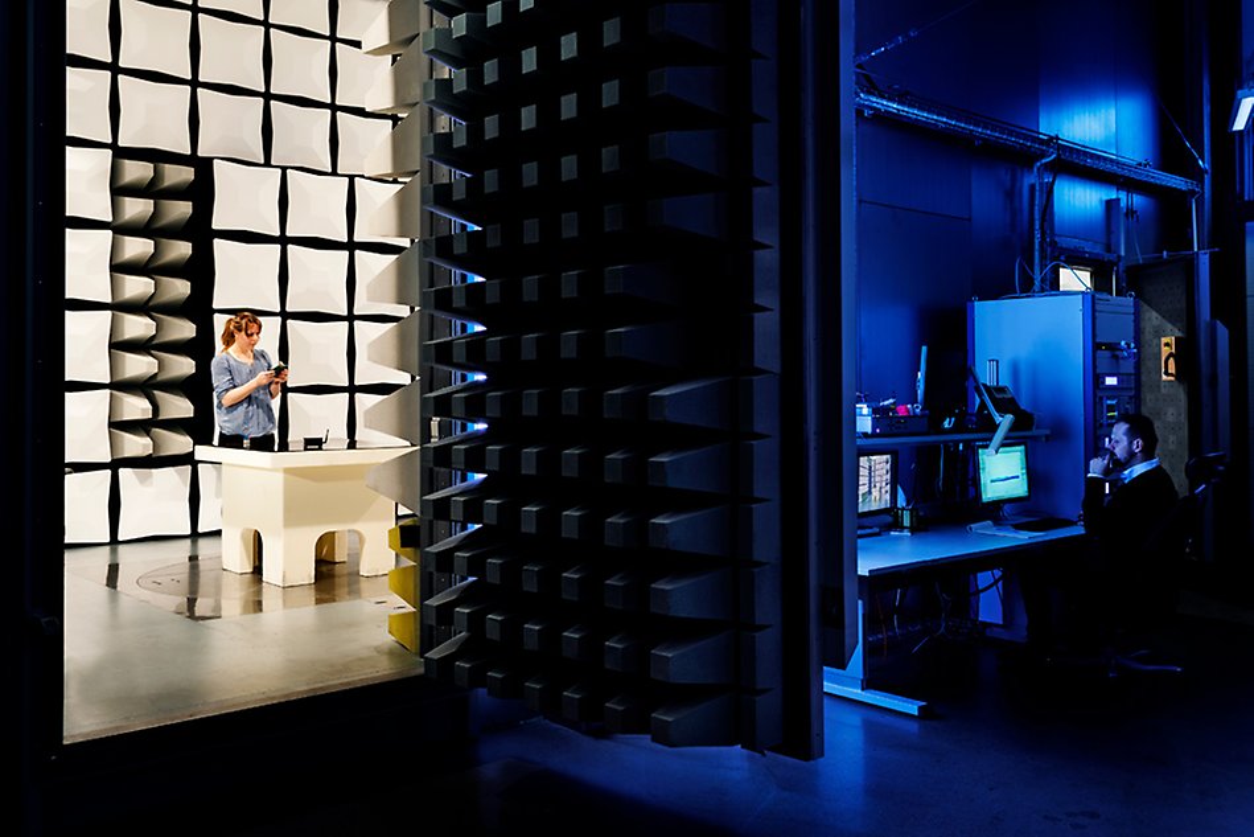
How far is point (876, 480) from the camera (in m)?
5.191
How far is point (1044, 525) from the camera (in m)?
5.586
